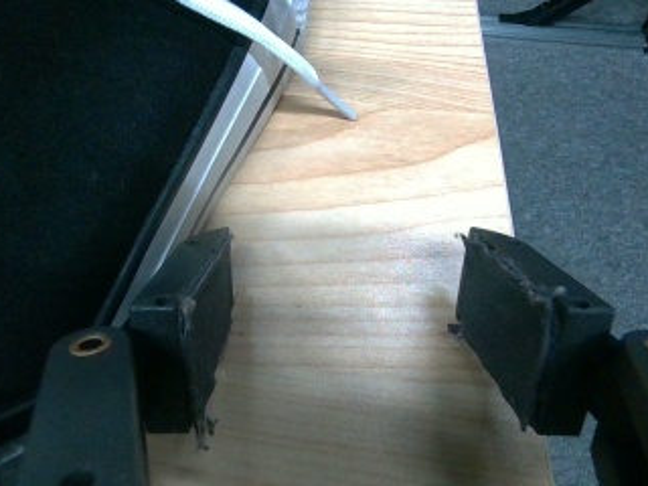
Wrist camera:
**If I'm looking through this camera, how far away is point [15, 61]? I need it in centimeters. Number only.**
6.5

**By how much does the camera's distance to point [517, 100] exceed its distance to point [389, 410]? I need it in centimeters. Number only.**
90.8

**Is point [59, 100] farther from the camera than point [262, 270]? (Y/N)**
N

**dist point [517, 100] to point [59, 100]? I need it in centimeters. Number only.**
109.8

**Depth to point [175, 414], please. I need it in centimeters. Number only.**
7.0

